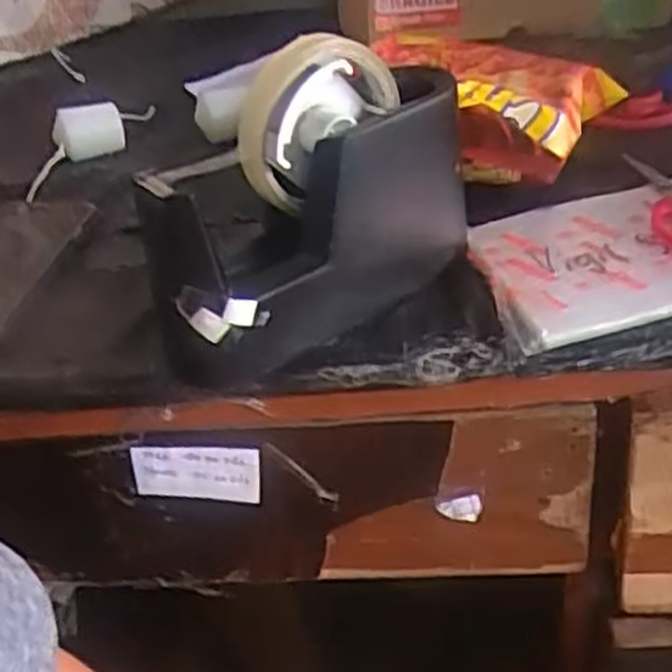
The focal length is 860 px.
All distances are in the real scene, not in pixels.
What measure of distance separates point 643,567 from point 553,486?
0.069 meters

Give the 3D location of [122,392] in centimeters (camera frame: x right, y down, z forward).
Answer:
(-10.9, 2.9, 44.0)

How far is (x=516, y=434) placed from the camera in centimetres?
44.2

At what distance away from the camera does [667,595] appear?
471 mm

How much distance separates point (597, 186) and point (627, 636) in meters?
0.269

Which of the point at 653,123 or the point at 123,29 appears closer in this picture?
the point at 653,123

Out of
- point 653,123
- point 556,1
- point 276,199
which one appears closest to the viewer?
point 276,199

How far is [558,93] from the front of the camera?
544 mm

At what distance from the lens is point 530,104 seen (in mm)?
529

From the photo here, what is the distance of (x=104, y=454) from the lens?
462mm

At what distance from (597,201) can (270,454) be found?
0.803 ft

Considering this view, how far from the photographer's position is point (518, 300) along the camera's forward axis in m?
0.444

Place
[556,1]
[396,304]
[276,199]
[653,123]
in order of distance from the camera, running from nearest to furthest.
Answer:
[276,199] < [396,304] < [653,123] < [556,1]

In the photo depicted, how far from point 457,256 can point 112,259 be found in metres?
0.212

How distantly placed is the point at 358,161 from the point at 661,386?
18.9 centimetres

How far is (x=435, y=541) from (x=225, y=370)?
158 mm

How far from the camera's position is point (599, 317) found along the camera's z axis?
0.422 m

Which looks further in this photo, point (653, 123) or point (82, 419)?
point (653, 123)

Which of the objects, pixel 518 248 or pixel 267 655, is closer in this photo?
pixel 518 248

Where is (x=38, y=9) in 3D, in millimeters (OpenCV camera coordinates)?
(-284, -312, 834)

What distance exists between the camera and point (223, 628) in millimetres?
656

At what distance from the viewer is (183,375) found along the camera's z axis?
42.7cm

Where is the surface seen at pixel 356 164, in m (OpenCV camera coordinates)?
(0.010, -0.085, 0.427)
